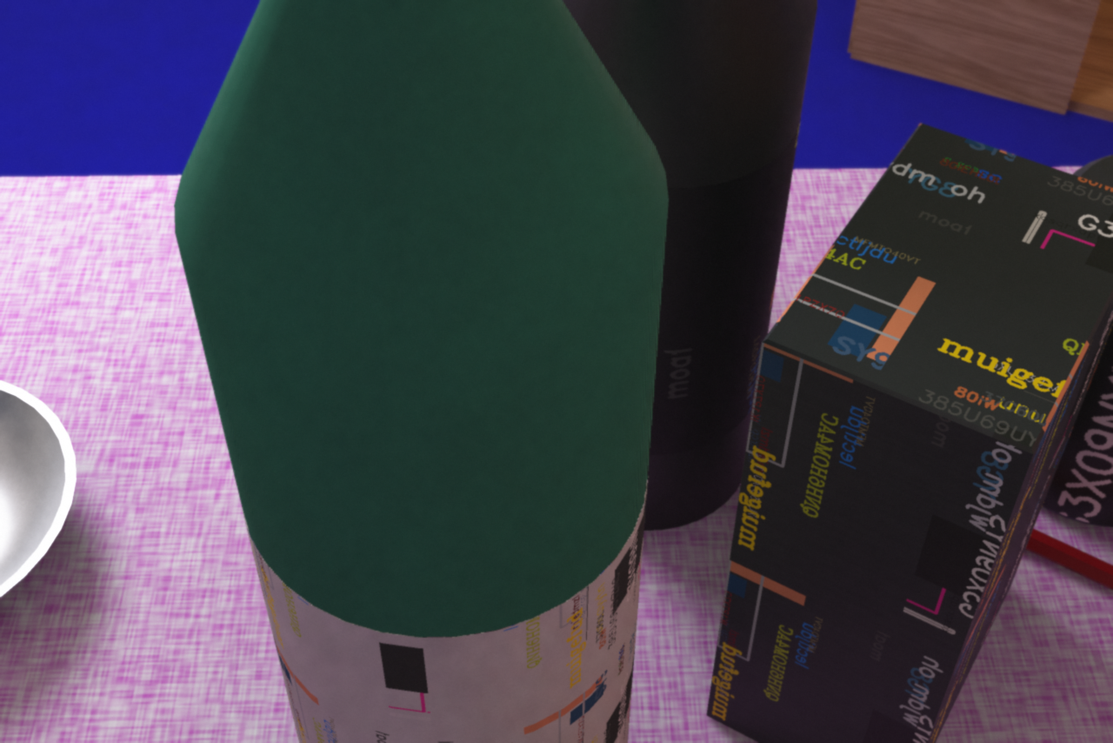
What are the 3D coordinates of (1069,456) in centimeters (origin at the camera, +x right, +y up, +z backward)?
(16.8, -2.8, -48.3)

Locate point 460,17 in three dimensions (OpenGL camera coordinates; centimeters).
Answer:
(-1.4, 5.3, -21.9)

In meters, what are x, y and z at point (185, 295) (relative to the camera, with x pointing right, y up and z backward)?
(-0.146, 0.030, -0.581)

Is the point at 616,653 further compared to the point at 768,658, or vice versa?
the point at 768,658

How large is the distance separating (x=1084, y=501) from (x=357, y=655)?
0.290 metres

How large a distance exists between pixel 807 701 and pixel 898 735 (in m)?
0.027

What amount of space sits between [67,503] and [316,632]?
20.8 cm

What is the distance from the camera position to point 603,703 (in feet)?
1.124

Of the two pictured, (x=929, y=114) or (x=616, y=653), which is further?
(x=929, y=114)

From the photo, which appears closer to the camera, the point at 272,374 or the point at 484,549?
the point at 272,374

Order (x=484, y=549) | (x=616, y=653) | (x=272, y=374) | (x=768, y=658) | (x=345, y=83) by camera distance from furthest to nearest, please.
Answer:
(x=768, y=658), (x=616, y=653), (x=484, y=549), (x=272, y=374), (x=345, y=83)

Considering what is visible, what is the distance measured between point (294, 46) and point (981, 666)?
330mm

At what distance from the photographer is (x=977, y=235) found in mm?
358

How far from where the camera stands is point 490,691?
0.307 m

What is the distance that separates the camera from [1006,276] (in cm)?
34.8

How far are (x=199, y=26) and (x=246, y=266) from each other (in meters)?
1.688

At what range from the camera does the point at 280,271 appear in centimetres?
23.4

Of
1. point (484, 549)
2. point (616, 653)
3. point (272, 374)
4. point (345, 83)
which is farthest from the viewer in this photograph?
point (616, 653)

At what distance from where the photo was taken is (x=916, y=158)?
14.90 inches

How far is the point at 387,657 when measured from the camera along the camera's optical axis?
0.976 feet

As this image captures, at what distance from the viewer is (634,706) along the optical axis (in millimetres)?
456

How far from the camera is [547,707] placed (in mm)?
321

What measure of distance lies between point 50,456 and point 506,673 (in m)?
0.258
